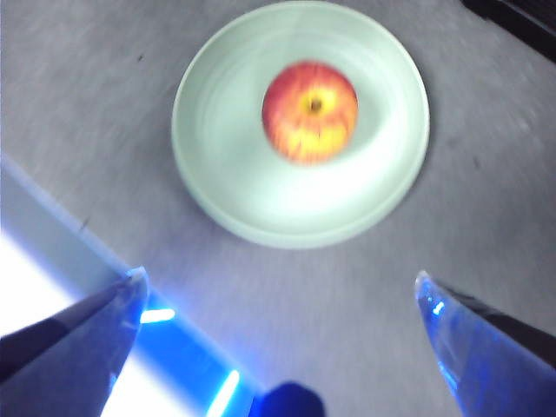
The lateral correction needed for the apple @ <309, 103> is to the right.
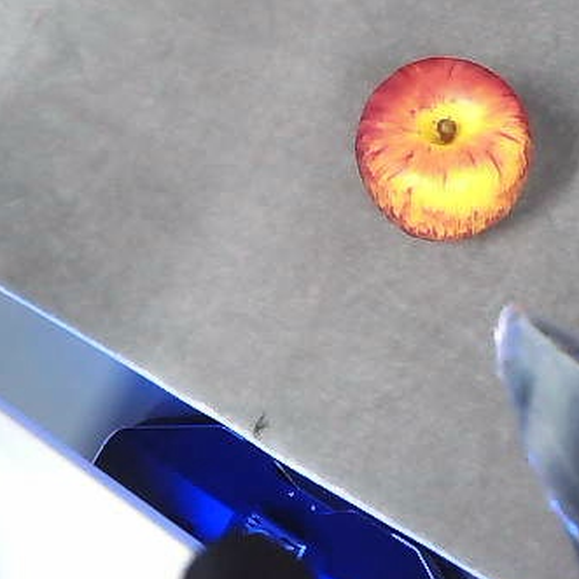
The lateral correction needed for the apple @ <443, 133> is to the right.
